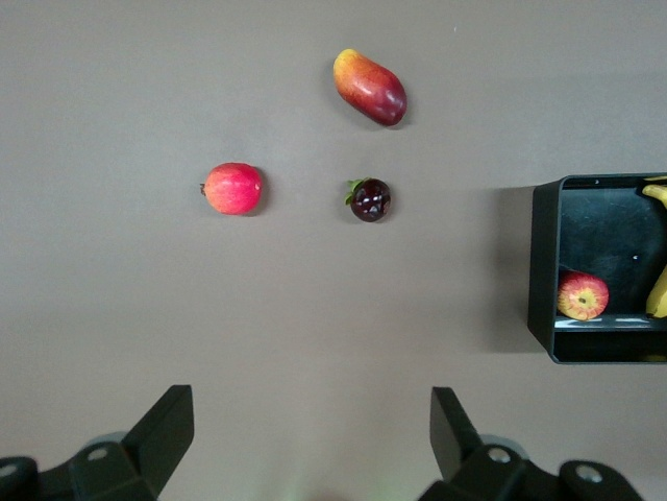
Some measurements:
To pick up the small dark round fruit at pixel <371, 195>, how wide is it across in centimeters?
Roughly 5.7 centimetres.
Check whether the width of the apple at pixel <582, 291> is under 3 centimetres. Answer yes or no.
No.
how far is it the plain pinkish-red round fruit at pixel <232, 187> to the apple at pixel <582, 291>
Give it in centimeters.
Roughly 49.2 centimetres.
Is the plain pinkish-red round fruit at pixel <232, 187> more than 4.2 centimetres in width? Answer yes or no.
Yes.
